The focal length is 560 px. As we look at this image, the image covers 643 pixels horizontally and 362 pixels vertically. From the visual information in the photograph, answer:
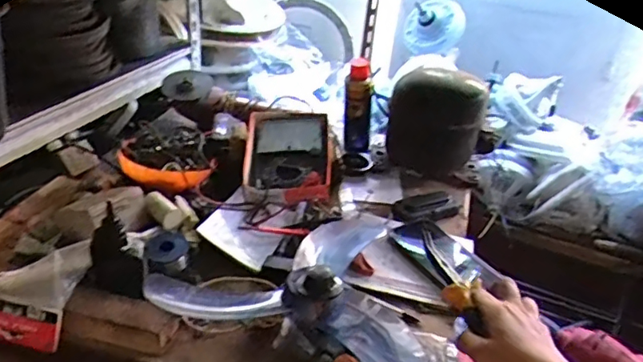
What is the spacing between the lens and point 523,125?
1197 mm

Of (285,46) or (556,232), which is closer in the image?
(556,232)

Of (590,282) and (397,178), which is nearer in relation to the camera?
(397,178)

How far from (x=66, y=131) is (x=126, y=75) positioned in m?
0.18

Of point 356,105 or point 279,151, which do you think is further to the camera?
point 356,105

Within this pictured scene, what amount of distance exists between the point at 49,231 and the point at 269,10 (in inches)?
32.73

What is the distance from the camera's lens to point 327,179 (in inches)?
31.48

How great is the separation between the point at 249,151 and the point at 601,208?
0.68 m

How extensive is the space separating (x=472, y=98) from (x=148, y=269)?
528mm

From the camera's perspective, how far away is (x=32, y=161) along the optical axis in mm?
974

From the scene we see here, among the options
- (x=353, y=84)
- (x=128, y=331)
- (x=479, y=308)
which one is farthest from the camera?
(x=353, y=84)

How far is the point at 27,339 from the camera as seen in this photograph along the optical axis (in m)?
0.58

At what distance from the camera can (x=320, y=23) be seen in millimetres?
1447

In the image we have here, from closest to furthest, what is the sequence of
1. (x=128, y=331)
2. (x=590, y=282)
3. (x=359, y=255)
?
(x=128, y=331) → (x=359, y=255) → (x=590, y=282)

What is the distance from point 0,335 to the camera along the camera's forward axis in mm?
582

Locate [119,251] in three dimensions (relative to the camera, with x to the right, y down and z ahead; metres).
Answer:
(-0.224, 0.079, 0.621)

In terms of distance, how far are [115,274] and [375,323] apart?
0.976ft

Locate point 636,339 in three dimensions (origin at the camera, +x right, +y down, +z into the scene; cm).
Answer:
(54.0, 27.2, 95.9)

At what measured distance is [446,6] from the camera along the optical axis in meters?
1.22

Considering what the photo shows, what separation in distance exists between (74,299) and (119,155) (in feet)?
0.83

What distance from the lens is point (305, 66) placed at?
1320mm

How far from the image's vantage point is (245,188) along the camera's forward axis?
798mm

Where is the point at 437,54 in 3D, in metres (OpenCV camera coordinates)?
(0.270, -0.296, 1.305)
